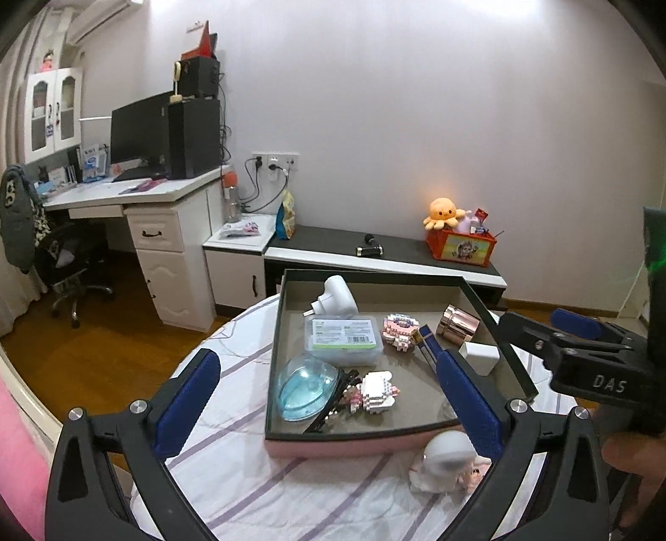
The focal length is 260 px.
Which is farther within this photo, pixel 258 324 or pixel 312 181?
pixel 312 181

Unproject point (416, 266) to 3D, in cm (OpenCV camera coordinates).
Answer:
(37.8, -2.0, 114.1)

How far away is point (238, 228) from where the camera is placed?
3.946ft

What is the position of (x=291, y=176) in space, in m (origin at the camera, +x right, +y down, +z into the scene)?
(-0.211, -0.485, 1.280)

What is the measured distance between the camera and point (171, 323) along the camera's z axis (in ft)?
3.860

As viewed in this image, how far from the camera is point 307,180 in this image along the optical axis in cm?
128.6

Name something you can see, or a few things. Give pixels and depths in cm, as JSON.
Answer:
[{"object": "dark-rimmed tray", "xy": [377, 277], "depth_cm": 37.2}, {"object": "white figurine", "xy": [445, 461], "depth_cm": 15.0}]

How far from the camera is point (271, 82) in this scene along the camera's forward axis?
3.353 feet

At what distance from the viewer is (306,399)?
0.242m

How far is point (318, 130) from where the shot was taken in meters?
1.151

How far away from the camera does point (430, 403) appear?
0.818ft

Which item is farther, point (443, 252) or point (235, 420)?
point (443, 252)

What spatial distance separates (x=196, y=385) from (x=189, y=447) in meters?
0.178

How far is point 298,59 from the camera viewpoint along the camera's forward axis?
0.954 metres

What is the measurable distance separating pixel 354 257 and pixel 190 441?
3.341 feet

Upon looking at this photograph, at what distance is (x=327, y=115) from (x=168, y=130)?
74.1 centimetres

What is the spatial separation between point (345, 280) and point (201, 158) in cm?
104.3

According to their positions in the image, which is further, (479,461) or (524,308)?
(524,308)
